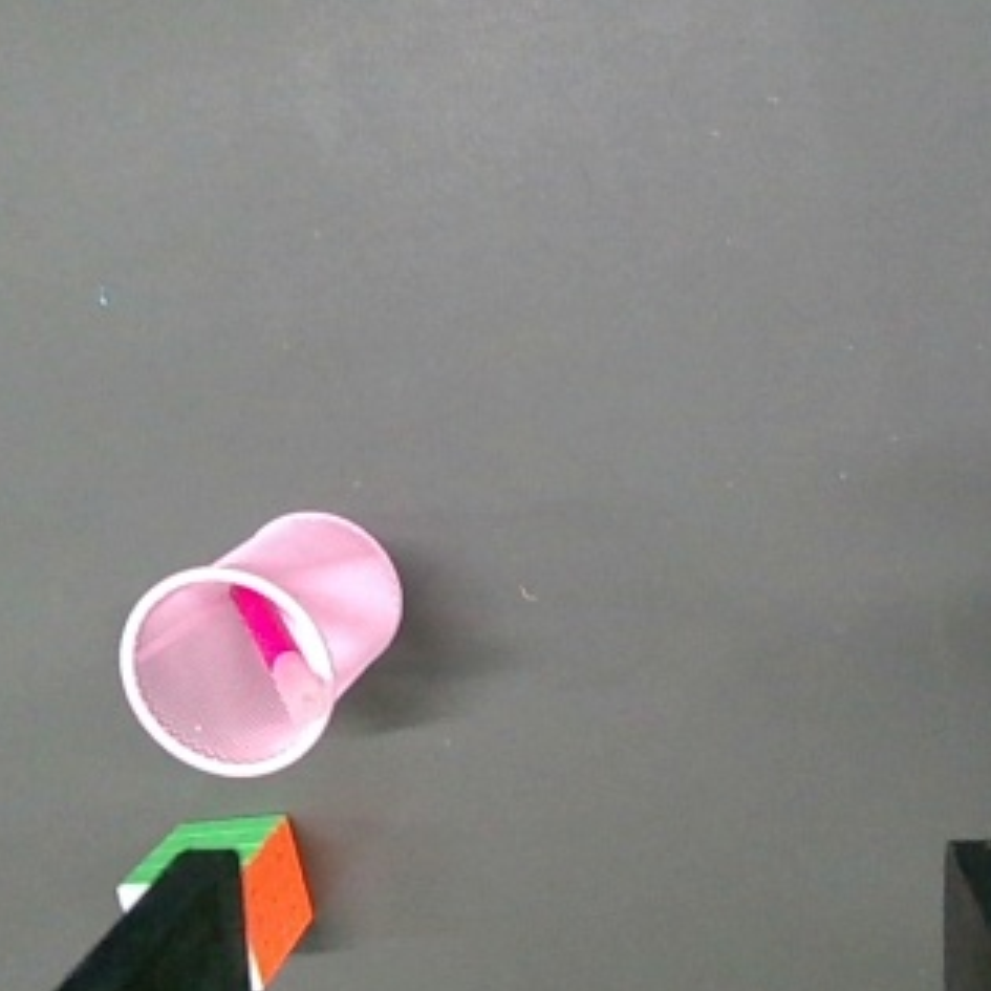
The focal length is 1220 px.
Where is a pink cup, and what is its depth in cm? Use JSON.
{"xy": [243, 646], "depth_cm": 55.4}
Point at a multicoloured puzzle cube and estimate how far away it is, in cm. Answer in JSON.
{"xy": [265, 841], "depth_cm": 59.6}
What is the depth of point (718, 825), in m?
0.59
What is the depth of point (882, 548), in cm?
54.6
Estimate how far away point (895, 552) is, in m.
0.55
